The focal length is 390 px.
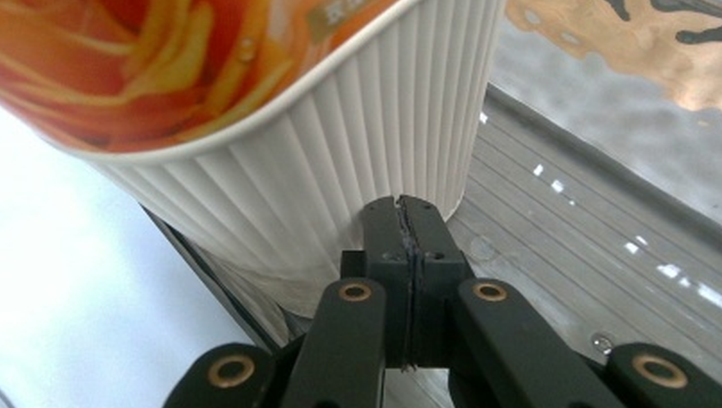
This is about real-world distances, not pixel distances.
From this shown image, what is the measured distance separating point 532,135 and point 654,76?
2.12 inches

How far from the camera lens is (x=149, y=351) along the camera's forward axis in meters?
0.16

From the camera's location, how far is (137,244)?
18.1 centimetres

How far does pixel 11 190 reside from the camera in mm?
201

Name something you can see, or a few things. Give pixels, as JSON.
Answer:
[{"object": "orange-labelled bottle", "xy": [280, 161]}]

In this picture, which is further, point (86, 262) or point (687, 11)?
point (86, 262)

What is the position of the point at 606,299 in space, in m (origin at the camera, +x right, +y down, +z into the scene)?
(0.096, 0.037, 0.150)

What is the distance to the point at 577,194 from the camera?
6.69 inches

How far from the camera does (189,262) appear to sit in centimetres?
17.4

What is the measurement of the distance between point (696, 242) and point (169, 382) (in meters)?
0.22

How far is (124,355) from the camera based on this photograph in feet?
0.52

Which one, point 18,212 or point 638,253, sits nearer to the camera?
point 638,253

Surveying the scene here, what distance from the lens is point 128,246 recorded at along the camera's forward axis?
0.592ft

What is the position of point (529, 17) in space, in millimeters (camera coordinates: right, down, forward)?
(69, -77, 159)

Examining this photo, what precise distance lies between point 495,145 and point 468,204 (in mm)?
34

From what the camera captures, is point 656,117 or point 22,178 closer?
point 656,117

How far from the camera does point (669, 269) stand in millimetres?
153

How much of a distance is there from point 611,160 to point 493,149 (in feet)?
0.17
